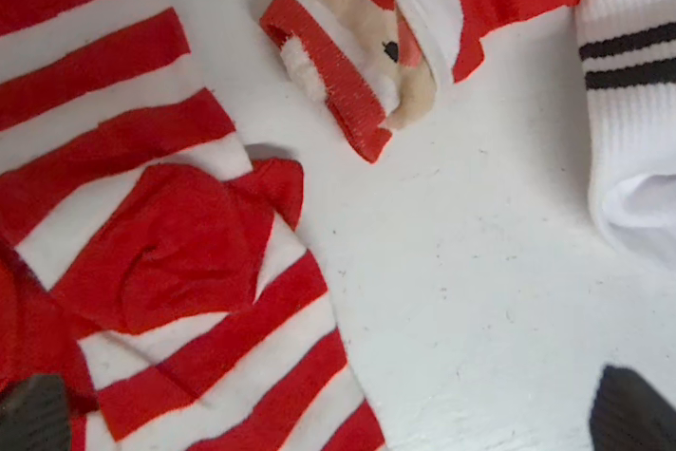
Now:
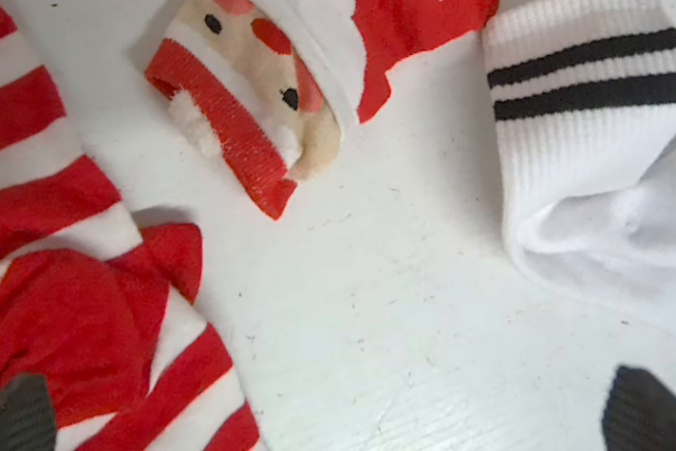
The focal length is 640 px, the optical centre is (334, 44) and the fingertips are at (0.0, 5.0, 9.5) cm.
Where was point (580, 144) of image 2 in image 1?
[672, 115]
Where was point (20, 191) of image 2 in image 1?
[151, 112]
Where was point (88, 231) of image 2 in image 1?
[207, 153]
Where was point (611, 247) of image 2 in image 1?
out of view
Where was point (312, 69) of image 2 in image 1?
[413, 26]
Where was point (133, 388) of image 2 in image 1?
[242, 294]
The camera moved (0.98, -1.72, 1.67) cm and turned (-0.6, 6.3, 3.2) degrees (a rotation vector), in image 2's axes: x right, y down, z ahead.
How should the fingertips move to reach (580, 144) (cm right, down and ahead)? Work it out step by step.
Match in image 1: (672, 115)
Lens distortion: small
Corrected for the turn = (672, 115) rotated by (0.6, -6.3, -3.2) degrees = (589, 89)
Disparity in y = 89 − 144 = -55 px
Pixels from centre = 89 − 44 = 45 px
Depth = (focal length × move down − pixels from centre × move ahead) / disparity = (640 × (-1.72) − 45 × 1.67) / (-55) = (-1100.8 − 75.15) / (-55) = -1175.95 / (-55) = 21.4 cm
Right of the camera ≈ 8.3 cm
Down from the camera ≈ 3.2 cm
From the fingertips = (right, down, depth) − fingertips = (8.3, 3.2, 21.4) − (0.0, 5.0, 9.5) = (8.3, -1.8, 11.9) cm
Between the fingers? no
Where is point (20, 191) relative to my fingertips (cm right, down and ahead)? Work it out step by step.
Match in image 1: (151, 112)
Lens distortion: small, but non-square pixels can throw off triangulation
Depth by eye ≈ 18.9 cm
Right of the camera ≈ -9.3 cm
Down from the camera ≈ 4.1 cm
From the fingertips = (right, down, depth) − fingertips = (-9.3, 4.1, 18.9) − (0.0, 5.0, 9.5) = (-9.3, -0.9, 9.4) cm
Between the fingers? no
